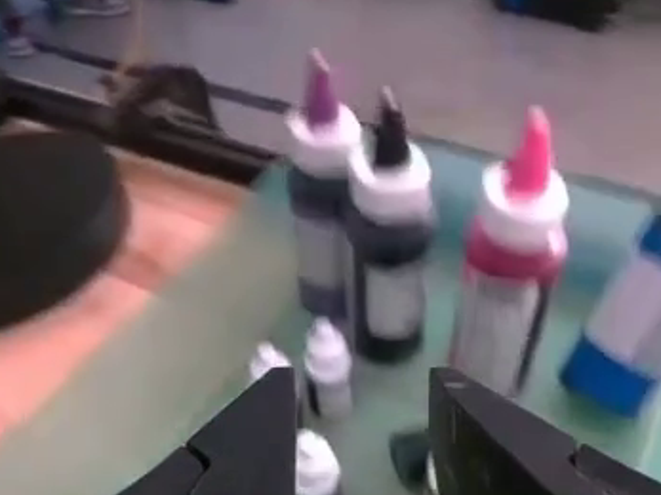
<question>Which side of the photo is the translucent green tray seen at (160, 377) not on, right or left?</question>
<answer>right</answer>
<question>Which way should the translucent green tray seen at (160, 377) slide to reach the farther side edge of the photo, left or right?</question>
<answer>right</answer>
